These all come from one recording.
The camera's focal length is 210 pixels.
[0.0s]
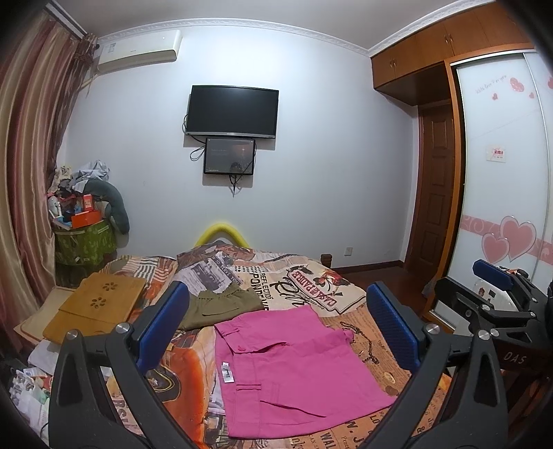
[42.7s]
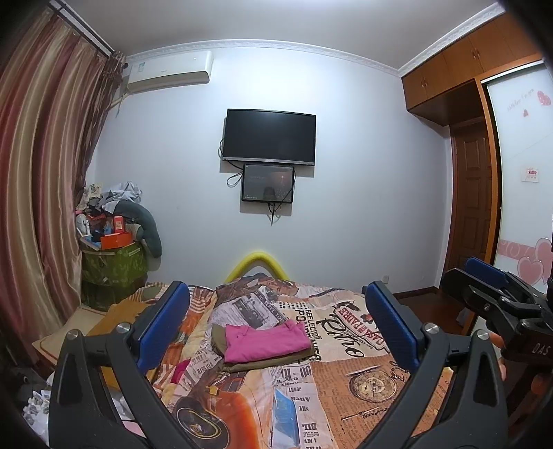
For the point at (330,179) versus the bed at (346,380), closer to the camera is the bed at (346,380).
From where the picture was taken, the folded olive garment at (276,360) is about 51.4 centimeters away.
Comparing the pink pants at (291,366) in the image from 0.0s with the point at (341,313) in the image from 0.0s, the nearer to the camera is the pink pants at (291,366) in the image from 0.0s.
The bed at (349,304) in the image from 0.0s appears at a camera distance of 70.3 centimeters.
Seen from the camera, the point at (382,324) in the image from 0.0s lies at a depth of 9.0 centimeters.
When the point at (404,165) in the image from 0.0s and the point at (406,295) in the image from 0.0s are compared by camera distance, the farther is the point at (404,165) in the image from 0.0s.
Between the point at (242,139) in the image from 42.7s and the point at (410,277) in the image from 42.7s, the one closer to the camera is the point at (242,139) in the image from 42.7s.
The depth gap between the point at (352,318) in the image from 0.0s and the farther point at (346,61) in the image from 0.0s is 105.5 centimeters.
